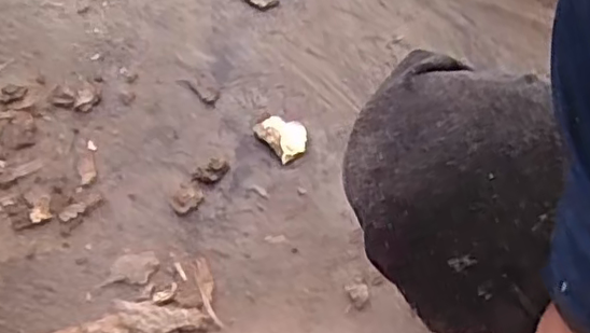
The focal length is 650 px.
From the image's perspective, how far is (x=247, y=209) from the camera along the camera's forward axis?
0.756 m

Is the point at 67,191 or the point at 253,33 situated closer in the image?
the point at 67,191

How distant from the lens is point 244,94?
0.835 m

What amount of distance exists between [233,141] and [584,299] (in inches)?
20.52

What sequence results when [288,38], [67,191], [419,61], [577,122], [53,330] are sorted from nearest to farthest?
1. [577,122]
2. [419,61]
3. [53,330]
4. [67,191]
5. [288,38]

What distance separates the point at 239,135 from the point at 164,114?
9.7cm

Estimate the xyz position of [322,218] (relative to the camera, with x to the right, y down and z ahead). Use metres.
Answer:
(0.031, 0.059, 0.751)

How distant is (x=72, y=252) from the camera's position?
721 millimetres

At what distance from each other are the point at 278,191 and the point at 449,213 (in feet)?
1.400

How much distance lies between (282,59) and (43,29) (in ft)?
1.079

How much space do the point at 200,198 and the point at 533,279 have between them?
0.454 meters

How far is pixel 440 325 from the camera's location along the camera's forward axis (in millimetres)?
411

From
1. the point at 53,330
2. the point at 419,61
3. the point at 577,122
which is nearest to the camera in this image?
the point at 577,122

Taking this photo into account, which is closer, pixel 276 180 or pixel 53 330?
pixel 53 330

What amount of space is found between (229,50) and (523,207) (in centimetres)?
59.4

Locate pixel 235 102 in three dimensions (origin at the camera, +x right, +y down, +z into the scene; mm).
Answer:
(-77, -82, 828)

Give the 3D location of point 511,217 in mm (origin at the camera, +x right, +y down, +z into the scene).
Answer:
(117, 27, 356)

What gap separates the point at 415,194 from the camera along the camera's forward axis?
353mm

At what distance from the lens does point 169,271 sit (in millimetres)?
713

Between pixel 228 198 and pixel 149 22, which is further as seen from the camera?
pixel 149 22

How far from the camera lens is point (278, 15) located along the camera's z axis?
90.9 centimetres

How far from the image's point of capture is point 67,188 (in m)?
0.751

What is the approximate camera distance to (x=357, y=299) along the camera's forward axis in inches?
27.77
